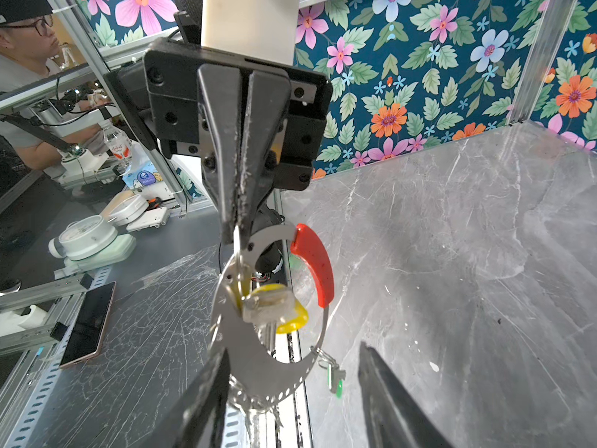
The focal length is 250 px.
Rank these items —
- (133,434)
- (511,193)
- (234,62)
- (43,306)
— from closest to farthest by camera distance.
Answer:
1. (234,62)
2. (133,434)
3. (511,193)
4. (43,306)

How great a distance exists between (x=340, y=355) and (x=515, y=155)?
24.37 inches

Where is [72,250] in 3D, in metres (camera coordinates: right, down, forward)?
(-0.545, 0.059, 0.596)

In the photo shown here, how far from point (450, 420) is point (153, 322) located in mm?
517

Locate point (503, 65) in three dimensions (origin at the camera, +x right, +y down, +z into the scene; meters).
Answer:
(0.539, -0.392, 0.663)

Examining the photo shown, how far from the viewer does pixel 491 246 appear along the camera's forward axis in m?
0.474

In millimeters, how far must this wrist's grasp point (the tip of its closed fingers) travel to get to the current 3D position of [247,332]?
26

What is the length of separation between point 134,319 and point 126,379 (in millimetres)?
111

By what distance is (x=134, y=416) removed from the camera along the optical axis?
1.310ft

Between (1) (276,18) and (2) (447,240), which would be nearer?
(1) (276,18)

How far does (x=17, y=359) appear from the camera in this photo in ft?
1.704

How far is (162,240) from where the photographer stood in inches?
26.37

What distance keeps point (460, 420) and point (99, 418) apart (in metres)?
0.534

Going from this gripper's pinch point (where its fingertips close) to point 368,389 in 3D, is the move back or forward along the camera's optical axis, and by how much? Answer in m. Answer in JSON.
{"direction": "back", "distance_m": 0.023}

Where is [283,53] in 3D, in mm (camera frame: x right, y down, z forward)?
(-8, -88, 136)

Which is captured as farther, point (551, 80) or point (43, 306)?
point (551, 80)

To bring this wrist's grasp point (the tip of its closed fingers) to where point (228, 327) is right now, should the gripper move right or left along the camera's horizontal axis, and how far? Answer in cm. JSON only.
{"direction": "left", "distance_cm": 2.6}

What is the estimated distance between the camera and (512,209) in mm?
517

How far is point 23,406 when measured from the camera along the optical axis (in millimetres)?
450

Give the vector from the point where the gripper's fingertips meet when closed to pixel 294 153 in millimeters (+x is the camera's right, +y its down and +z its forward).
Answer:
(1, -92, 71)

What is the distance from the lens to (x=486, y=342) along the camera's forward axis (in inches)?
14.77

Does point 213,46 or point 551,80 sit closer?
point 213,46

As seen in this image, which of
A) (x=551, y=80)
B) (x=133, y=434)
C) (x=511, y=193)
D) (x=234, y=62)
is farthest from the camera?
(x=551, y=80)

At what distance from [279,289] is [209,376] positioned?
4.9 centimetres

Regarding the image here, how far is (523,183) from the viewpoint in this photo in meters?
0.556

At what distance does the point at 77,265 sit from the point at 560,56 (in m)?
1.283

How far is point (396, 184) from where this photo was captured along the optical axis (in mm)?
637
